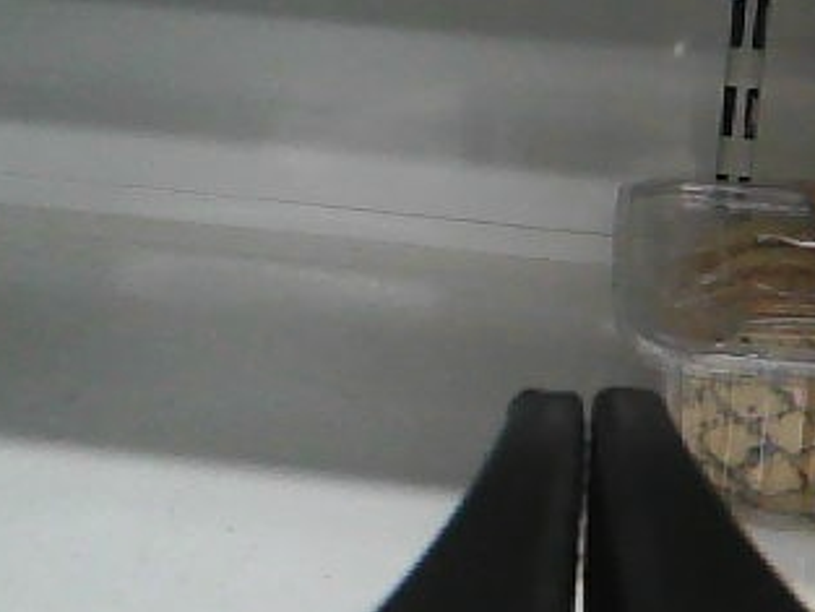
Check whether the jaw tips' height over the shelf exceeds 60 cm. no
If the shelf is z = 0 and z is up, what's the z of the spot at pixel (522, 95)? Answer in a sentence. Measured up from the shelf, the spot at pixel (522, 95) is at 9.3 cm.
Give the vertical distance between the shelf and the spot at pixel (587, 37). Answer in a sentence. Relative to the shelf, the height of the spot at pixel (587, 37) is 12.8 cm.
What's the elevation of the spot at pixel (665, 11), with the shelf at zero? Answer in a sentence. The spot at pixel (665, 11) is 14.4 cm above the shelf.
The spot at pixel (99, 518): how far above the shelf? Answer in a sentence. Relative to the shelf, the height of the spot at pixel (99, 518) is 0.0 cm.
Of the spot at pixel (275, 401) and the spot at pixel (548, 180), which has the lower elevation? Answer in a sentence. Of the spot at pixel (275, 401) and the spot at pixel (548, 180), the spot at pixel (275, 401) is lower.
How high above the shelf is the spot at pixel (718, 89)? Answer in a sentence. Measured up from the shelf, the spot at pixel (718, 89) is at 10.5 cm.
